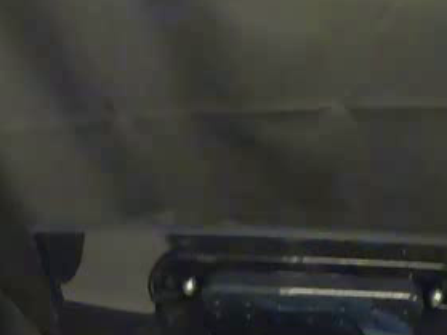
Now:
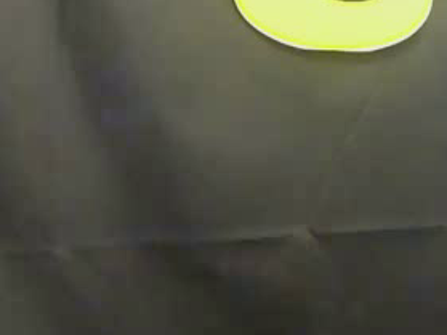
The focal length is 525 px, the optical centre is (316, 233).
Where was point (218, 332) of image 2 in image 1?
[261, 197]
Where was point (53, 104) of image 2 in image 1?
[117, 0]
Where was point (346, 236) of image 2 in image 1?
[377, 114]
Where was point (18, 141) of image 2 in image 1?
[86, 32]
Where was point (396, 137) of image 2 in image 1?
[423, 28]
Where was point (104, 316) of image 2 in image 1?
[160, 182]
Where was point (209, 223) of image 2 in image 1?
[254, 99]
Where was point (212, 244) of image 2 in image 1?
[257, 118]
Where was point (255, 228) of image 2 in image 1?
[295, 104]
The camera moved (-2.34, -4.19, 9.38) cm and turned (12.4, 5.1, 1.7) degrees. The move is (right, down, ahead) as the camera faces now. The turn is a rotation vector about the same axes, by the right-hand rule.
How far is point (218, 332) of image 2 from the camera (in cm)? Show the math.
In image 1: (261, 197)
Lens distortion: too large to triangulate
Depth ≈ 69.2 cm
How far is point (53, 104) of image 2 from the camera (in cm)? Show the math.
In image 1: (117, 0)
Lens distortion: too large to triangulate
Depth ≈ 54.8 cm
